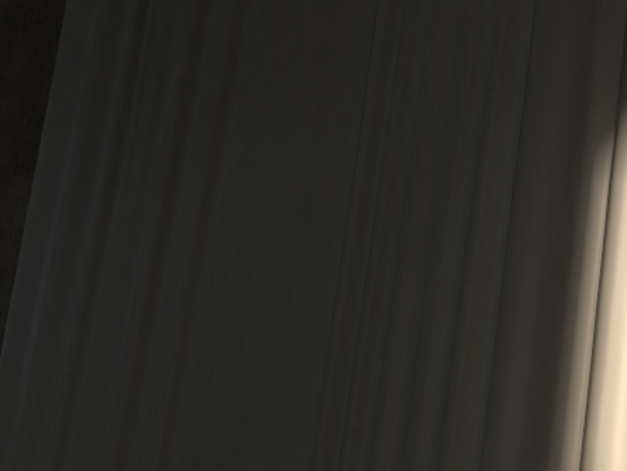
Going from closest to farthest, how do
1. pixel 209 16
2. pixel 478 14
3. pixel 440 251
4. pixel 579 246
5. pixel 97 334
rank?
1. pixel 579 246
2. pixel 440 251
3. pixel 478 14
4. pixel 97 334
5. pixel 209 16

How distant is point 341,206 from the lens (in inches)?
288

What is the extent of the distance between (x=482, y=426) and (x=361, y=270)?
4.02ft

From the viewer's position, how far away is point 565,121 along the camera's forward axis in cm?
668

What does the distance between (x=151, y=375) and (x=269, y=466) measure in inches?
45.5

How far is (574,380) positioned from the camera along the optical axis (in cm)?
612

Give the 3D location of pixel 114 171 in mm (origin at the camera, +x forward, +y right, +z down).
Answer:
(8382, -1255, -379)

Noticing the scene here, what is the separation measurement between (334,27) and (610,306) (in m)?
2.63

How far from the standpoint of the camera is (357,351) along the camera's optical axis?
6808 millimetres

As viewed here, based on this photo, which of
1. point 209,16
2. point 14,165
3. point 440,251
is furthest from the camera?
point 14,165

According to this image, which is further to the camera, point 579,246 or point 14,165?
point 14,165

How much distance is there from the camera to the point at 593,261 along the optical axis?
6.34 meters

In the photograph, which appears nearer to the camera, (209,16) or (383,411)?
(383,411)

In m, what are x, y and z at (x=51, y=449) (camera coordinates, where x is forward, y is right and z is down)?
(7.76, -1.62, 1.31)

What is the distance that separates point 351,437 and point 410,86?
2.05 metres

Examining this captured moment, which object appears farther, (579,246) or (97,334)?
(97,334)

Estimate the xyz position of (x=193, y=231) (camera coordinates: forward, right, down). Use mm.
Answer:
(7752, -713, -6)

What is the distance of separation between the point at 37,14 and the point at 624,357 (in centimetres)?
540

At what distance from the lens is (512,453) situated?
6.11 m

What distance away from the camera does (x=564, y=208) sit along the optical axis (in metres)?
6.48

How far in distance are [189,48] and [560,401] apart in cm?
357

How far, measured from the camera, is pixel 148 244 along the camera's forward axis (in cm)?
793

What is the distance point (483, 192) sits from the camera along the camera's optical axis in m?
6.74
